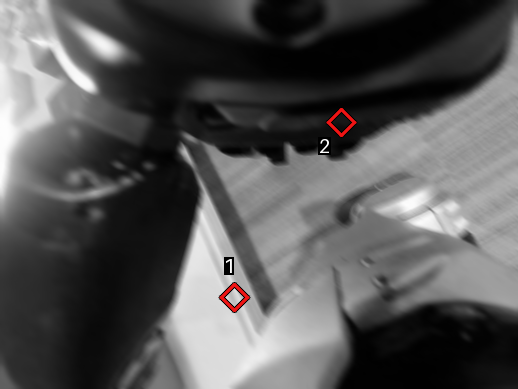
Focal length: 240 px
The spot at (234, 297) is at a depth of 0.470m.
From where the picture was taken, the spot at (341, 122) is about 0.062m away.
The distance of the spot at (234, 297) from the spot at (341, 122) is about 0.462m.
